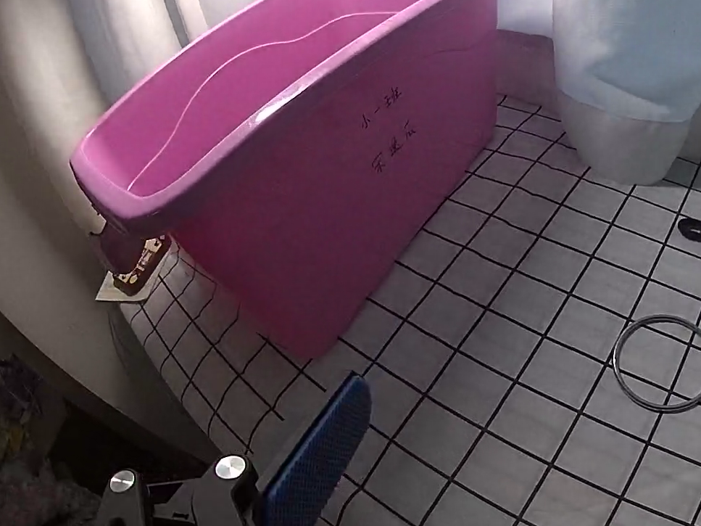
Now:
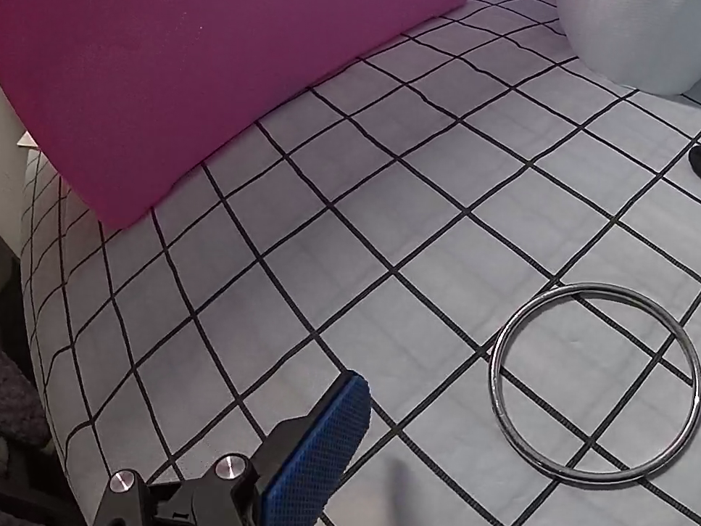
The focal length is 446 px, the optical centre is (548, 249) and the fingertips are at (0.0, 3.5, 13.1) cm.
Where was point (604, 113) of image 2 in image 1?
[621, 210]
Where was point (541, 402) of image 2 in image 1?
[642, 379]
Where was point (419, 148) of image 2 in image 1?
[523, 260]
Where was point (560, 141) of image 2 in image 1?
[603, 236]
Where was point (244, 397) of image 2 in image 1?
[487, 427]
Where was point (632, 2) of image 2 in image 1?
[624, 134]
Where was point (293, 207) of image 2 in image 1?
[461, 313]
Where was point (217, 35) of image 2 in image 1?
[375, 215]
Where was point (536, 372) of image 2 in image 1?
[635, 365]
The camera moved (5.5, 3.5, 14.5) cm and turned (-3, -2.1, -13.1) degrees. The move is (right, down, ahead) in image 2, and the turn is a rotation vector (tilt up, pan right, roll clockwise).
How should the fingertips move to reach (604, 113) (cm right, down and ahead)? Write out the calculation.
Match in image 1: (621, 210)
Lens distortion: small
Corrected for the turn = (621, 210) rotated by (3, 2.1, 13.1) degrees = (648, 206)
Shift in y = 206 - 113 = 93 px
Pixels from centre = 206 - 249 = -43 px
Depth = (focal length * move down - pixels from centre * move ahead) / shift = (446 * 3.5 - (-43) * 14.5) / 93 = (1561 - (-623.5)) / 93 = 2184.5 / 93 = 23.5 cm
Right of the camera: about 3.1 cm
Down from the camera: about -7.4 cm
From the fingertips = (right, down, depth) - fingertips = (3.1, -7.4, 23.5) - (0.0, 3.5, 13.1) = (3.1, -10.9, 10.4) cm
Is that point where the fingertips would close? no
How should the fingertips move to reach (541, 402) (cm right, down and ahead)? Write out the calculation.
Match in image 1: (642, 379)
Lens distortion: too large to triangulate
Estimated depth: about 13.6 cm
Right of the camera: about -0.2 cm
Down from the camera: about 4.9 cm
From the fingertips = (right, down, depth) - fingertips = (-0.2, 4.9, 13.6) - (0.0, 3.5, 13.1) = (-0.2, 1.4, 0.5) cm
Is that point where the fingertips would close? maybe
